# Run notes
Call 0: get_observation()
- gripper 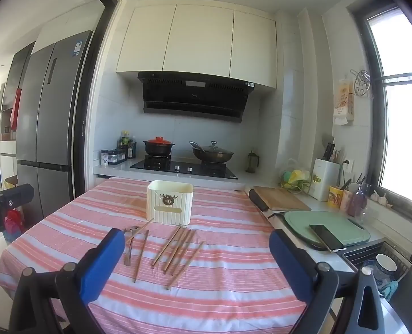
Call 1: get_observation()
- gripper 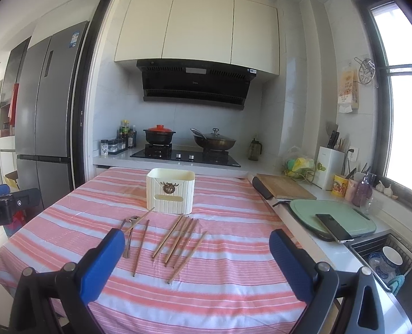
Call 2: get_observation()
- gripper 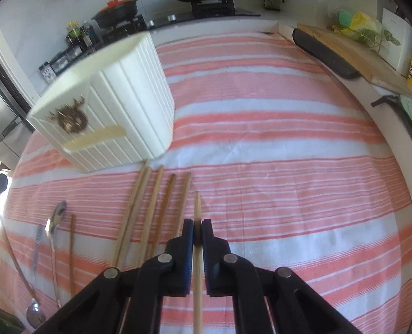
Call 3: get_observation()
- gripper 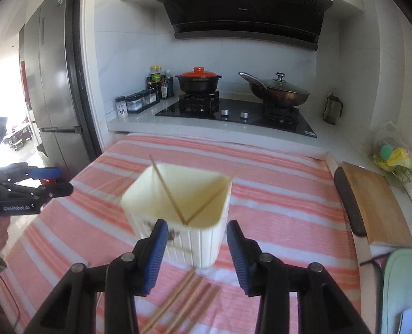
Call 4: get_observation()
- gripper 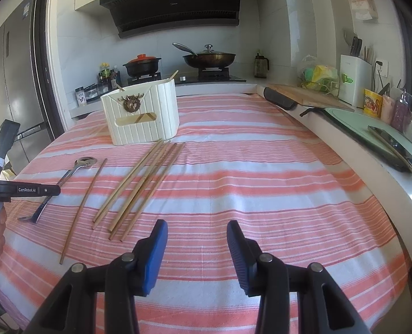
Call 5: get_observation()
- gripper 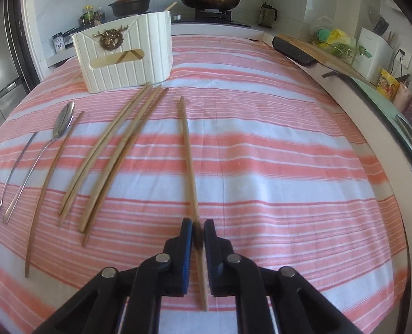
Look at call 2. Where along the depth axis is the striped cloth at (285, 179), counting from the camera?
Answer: Roughly 6.6 inches from the viewpoint.
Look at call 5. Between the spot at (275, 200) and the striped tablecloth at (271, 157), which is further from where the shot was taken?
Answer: The striped tablecloth at (271, 157) lies farther out.
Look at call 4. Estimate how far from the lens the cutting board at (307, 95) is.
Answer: Estimated at 18.2 inches.
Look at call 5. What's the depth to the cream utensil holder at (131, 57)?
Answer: 8.5 inches or so.
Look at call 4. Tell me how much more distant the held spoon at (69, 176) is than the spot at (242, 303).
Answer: 6.7 inches, approximately.
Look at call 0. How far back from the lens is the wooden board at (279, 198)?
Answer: I'd say 31.8 inches.
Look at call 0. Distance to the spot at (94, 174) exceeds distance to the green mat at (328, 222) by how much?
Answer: The gap is 18.9 inches.
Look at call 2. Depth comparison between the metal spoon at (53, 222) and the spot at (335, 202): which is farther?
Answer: The more distant is the metal spoon at (53, 222).
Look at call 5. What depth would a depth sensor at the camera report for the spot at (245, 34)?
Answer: Depth: 21.9 inches.
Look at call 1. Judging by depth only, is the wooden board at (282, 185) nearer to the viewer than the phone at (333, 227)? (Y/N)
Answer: N
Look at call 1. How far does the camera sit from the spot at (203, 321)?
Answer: 8.4 inches or so.
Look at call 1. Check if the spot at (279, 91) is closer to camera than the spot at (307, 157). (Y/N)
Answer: N
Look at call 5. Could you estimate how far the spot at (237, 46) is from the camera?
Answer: The spot at (237, 46) sits about 18.1 inches away.
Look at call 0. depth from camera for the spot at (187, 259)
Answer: Its depth is about 16.4 inches.
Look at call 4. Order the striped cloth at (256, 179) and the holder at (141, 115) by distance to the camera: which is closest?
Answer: Closer: the striped cloth
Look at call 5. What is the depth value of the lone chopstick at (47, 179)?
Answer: Looks like 5.4 inches.
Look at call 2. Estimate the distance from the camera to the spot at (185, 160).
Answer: Estimated at 7.8 inches.
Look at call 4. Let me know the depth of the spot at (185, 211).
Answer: 8.1 inches.
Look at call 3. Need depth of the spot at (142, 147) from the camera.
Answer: It's roughly 25.5 inches from the lens.
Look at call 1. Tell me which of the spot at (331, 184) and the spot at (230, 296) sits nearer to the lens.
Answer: The spot at (230, 296) is nearer the lens.
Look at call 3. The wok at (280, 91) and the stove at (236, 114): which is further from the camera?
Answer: I think the stove.
